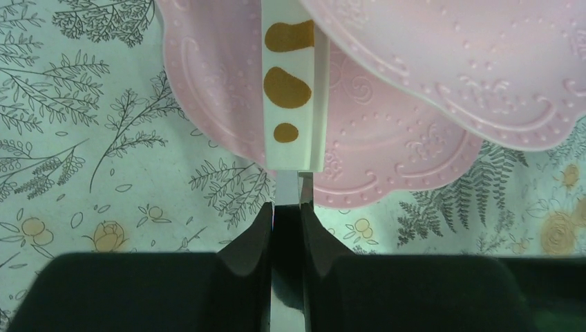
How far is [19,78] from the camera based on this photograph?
0.532 ft

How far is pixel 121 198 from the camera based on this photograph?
176 millimetres

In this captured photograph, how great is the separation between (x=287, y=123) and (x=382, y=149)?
0.350 feet

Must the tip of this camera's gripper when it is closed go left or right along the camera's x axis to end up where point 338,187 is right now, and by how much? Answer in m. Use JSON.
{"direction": "right", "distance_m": 0.030}

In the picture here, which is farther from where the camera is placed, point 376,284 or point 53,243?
point 53,243

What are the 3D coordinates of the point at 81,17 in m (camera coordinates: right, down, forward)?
(-0.122, -0.087, 0.169)

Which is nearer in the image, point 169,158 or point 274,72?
point 274,72

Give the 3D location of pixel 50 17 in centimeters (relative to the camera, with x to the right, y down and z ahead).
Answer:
(-13.7, -8.5, 16.5)

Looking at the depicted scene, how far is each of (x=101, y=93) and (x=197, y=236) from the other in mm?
102

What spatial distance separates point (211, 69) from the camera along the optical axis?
0.181 m

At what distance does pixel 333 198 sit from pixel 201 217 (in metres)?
0.086

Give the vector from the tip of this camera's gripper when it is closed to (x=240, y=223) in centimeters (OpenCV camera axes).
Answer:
(-3.3, 1.6, 4.5)

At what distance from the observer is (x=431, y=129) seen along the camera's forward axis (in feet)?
0.704

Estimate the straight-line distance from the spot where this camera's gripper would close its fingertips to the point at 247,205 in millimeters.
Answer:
54

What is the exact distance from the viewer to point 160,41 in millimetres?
180

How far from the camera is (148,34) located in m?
0.178

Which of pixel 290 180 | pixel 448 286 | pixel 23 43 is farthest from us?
pixel 23 43

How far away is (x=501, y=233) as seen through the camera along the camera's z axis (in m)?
0.249

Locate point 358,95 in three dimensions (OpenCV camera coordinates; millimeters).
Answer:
(45, -52, 209)

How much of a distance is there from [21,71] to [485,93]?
0.226m

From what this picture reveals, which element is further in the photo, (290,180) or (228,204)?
(228,204)

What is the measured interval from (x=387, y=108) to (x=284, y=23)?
0.128 metres

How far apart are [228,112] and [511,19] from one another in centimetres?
14.0

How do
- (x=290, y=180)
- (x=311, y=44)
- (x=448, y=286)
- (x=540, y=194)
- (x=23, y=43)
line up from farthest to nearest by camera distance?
(x=540, y=194), (x=23, y=43), (x=290, y=180), (x=311, y=44), (x=448, y=286)

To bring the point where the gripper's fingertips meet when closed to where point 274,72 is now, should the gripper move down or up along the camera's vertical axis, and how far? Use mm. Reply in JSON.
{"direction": "up", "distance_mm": 55}

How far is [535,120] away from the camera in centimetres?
10.5

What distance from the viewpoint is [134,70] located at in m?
0.176
